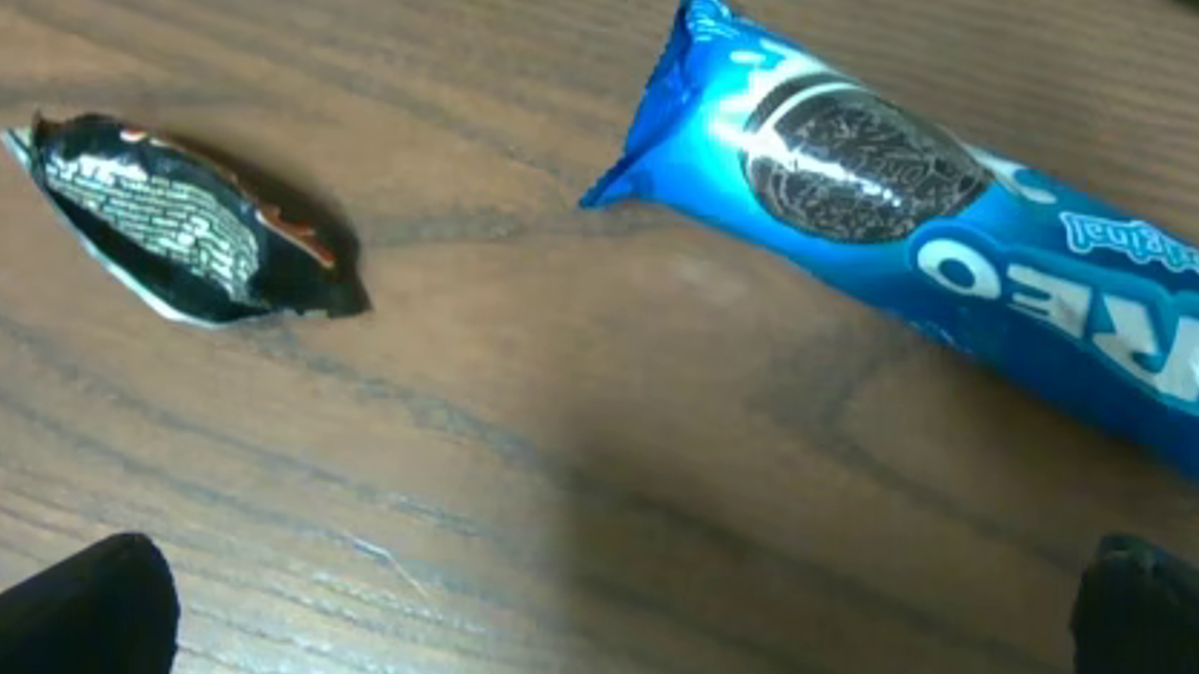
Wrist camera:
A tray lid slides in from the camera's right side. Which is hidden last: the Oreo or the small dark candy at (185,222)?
the small dark candy
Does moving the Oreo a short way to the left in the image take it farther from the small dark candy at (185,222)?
no
